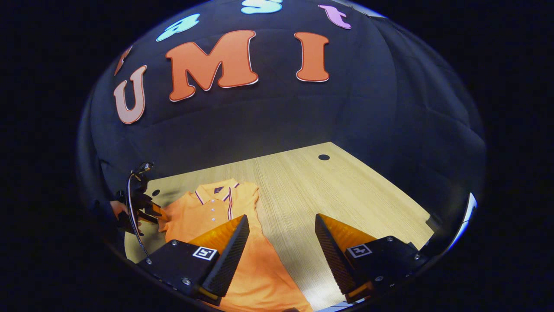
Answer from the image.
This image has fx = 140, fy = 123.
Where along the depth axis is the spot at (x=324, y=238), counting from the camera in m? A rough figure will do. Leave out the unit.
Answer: 0.10
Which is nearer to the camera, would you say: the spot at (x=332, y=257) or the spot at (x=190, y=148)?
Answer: spot at (x=332, y=257)
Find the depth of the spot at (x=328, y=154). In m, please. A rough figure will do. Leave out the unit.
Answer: 0.63
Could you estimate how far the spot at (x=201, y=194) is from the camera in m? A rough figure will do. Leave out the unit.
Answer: 0.44
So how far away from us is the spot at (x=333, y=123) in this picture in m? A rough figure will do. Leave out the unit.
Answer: 0.66
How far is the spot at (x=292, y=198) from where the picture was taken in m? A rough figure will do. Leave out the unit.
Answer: 0.41
